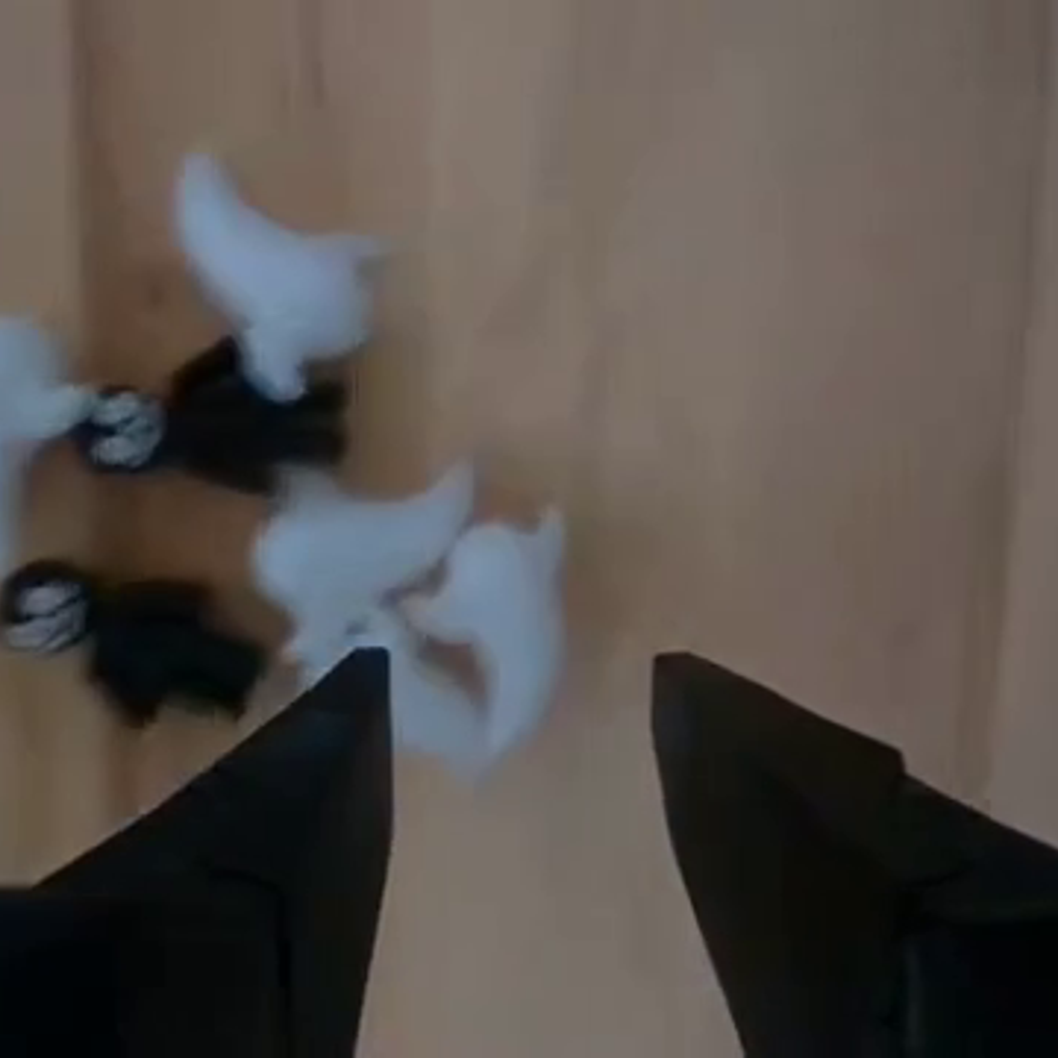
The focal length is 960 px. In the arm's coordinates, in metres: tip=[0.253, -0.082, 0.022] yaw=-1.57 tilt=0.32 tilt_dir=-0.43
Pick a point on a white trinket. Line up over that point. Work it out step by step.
White trinket: pixel (495, 615)
Going straight down, the gripper lands at: (504, 661)
Gap right in the image ≈ -0.002 m
Gap up in the image ≈ 0.006 m
Image right, in the arm's axes = (cos(yaw), sin(yaw)) = (cos(-1.57), sin(-1.57)) = (0.001, -1.000)
Image up, in the arm's axes = (-sin(yaw), cos(yaw)) = (1.000, 0.001)
Move = gap right × image right + gap up × image up = -0.002 × (0.001, -1.000) + 0.006 × (1.000, 0.001) = (0.006, 0.002) m
New position = tip + move = (0.253, -0.082) + (0.006, 0.002) = (0.259, -0.080) m
Distance to move = √(0.006² + 0.002²) = 0.006 m
Lined up to begin with (within 0.02 m)? 0.006 < 0.02, so yes
